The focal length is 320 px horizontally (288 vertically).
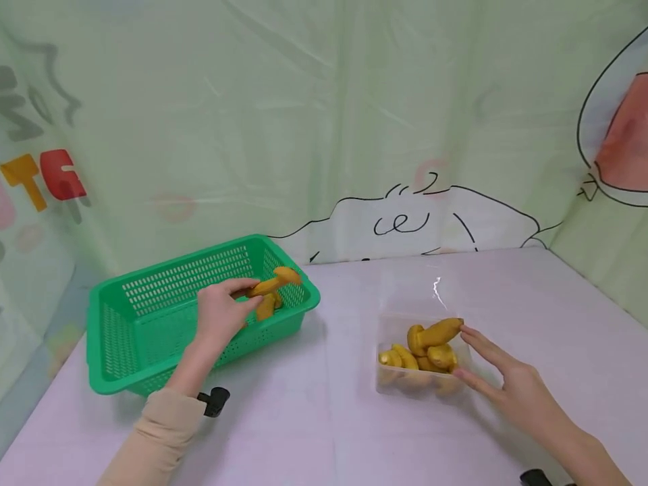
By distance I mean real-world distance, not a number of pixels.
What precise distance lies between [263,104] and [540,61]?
42.1 cm

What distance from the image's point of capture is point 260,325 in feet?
1.517

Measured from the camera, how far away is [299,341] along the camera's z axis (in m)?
0.567

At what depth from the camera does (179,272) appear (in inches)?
25.41

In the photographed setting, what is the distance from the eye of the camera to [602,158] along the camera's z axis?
0.650m

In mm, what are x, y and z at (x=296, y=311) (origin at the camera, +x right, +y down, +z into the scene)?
(-43, 118, 499)

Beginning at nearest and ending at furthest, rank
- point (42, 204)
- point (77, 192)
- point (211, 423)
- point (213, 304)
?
point (213, 304) → point (211, 423) → point (42, 204) → point (77, 192)

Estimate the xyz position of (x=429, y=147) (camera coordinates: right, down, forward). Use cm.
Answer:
(17.7, -18.0, 56.5)

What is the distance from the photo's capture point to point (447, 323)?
1.591 feet

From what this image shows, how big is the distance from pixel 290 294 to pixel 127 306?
31.9 centimetres

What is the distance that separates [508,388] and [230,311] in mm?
338

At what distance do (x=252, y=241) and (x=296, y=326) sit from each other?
0.226 m

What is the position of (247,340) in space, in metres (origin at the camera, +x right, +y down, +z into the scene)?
(-0.120, 0.170, 0.498)

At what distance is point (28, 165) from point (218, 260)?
363 millimetres

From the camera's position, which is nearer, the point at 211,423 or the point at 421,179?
the point at 211,423

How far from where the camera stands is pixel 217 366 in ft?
1.682

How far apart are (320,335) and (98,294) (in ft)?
1.323

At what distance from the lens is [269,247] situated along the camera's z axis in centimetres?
66.2

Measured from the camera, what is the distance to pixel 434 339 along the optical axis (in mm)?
494

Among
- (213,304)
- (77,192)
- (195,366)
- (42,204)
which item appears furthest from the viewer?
(77,192)

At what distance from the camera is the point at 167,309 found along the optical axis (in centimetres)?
64.4

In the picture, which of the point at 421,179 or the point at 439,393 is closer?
the point at 439,393

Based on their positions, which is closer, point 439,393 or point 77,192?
point 439,393
